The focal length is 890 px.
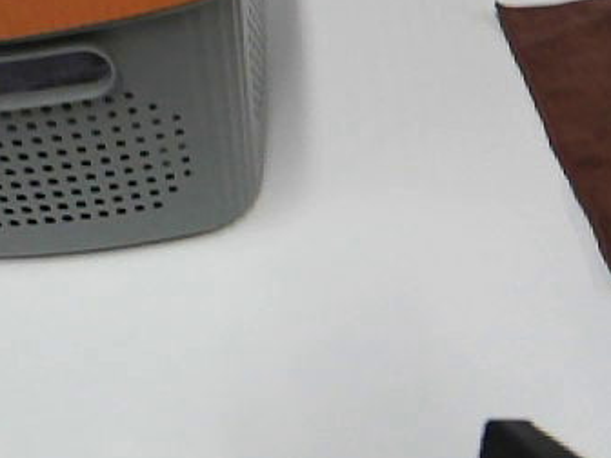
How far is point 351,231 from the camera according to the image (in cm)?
52.3

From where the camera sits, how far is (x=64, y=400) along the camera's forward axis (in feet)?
1.498

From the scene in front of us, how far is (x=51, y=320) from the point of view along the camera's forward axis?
492mm

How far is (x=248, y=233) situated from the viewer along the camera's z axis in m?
0.529

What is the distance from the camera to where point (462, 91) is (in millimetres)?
601

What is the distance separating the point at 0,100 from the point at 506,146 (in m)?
0.303

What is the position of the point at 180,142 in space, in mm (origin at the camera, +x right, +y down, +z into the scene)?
(-65, -45, 463)

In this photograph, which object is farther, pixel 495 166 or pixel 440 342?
pixel 495 166

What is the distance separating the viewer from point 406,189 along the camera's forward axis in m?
0.544

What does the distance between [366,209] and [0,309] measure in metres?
0.220

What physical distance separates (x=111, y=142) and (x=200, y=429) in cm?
15.2

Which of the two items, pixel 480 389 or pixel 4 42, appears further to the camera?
pixel 480 389

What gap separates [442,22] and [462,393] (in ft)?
1.007

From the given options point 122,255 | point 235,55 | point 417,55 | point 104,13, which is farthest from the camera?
point 417,55

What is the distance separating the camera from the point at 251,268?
1.674 feet

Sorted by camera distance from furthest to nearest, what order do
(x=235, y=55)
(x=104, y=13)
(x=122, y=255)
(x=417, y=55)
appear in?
(x=417, y=55), (x=122, y=255), (x=235, y=55), (x=104, y=13)

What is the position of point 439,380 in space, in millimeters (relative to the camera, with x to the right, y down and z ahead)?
(66, 75, 452)

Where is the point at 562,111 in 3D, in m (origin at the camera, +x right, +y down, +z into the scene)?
(0.157, -0.072, 0.580)

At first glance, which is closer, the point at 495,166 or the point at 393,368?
the point at 393,368

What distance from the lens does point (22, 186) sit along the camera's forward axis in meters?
0.470

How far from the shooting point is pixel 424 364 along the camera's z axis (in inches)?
18.07

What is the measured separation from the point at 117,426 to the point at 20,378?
6.5cm

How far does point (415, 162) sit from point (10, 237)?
24.7 cm
